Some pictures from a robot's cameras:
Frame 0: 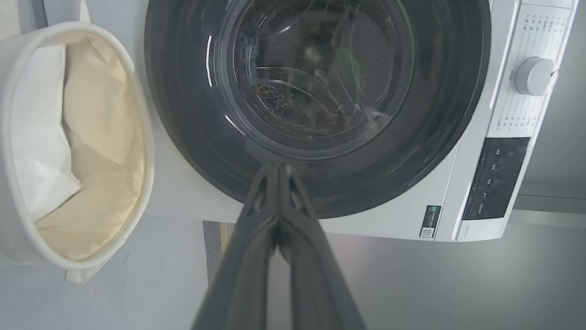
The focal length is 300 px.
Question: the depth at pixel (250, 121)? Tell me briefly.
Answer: Looks like 50.6 centimeters.

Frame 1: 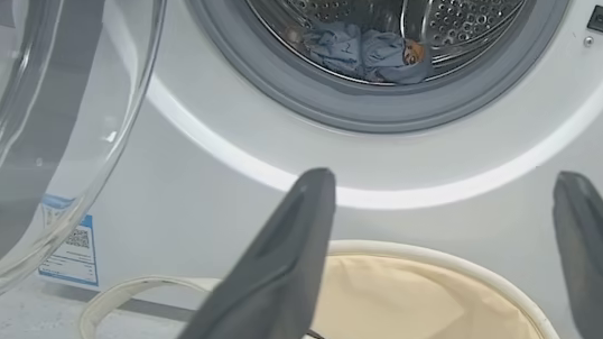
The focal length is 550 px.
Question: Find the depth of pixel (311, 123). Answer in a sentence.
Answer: The depth is 55.8 centimeters.

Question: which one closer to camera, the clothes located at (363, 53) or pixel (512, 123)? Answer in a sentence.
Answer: It's pixel (512, 123).

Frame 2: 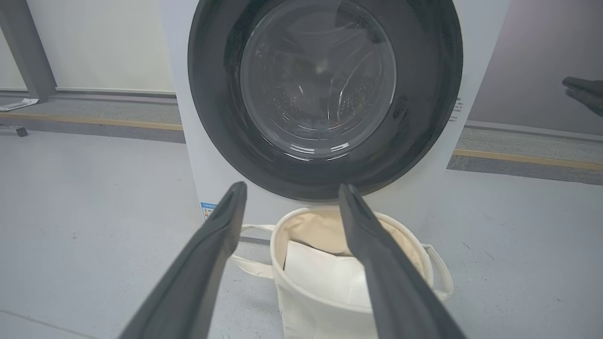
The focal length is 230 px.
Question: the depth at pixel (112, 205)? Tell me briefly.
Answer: 88.0 centimeters from the camera.

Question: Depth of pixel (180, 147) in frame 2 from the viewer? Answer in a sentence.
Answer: The depth is 131.1 centimeters.

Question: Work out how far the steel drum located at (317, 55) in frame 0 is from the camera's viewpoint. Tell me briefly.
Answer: Depth: 46.8 centimeters.

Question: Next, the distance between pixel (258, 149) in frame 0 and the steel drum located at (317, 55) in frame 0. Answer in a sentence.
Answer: It comes to 18.5 centimeters.

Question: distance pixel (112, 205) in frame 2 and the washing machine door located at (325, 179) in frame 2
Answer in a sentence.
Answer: My estimate is 88.5 centimeters.

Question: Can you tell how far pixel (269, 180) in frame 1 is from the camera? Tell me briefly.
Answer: About 58.6 centimeters.

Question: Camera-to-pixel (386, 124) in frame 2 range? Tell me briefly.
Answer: 45.0 centimeters.

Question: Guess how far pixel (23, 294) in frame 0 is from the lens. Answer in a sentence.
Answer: It's roughly 54.2 centimeters from the lens.

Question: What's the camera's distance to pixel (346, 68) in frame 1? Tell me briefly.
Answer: About 58.6 centimeters.

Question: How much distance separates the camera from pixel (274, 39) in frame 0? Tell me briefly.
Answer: Somewhere near 46.3 centimeters.

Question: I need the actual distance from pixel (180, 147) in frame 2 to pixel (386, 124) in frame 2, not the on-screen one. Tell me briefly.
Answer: About 121.4 centimeters, straight-line.

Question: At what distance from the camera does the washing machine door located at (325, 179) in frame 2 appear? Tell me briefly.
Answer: Maybe 50.9 centimeters.

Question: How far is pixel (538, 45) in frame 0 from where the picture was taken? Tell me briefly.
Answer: Roughly 41.1 centimeters.

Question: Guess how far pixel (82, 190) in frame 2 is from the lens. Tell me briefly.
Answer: Maybe 95.2 centimeters.

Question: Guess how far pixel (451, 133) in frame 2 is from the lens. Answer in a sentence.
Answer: Its depth is about 45.8 centimeters.

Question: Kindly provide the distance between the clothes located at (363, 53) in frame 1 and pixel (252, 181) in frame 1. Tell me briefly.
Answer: ~17.2 centimeters

